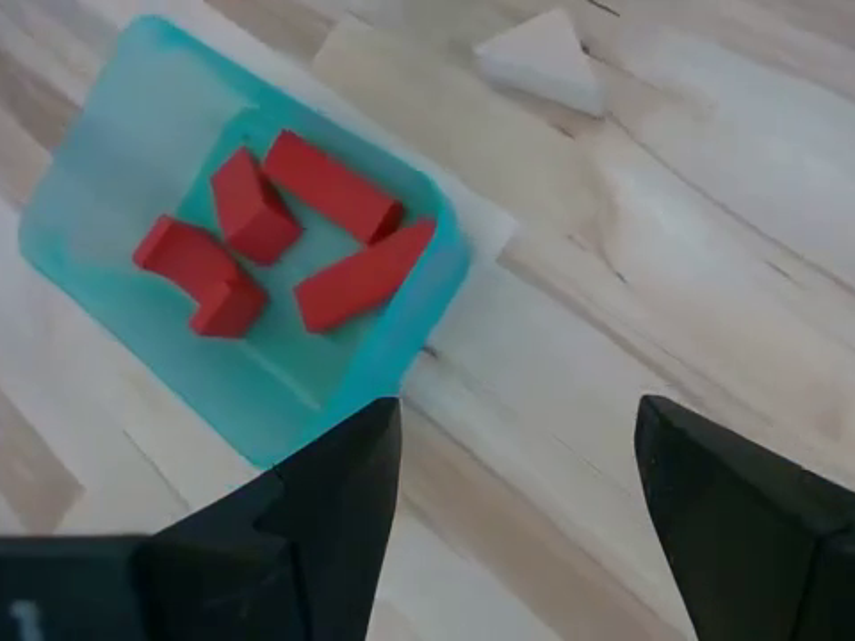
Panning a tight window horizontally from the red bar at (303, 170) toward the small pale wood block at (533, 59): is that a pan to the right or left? right
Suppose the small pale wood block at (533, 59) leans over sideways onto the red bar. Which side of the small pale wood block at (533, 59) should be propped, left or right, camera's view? left
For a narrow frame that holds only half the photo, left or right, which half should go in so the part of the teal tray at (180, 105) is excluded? right
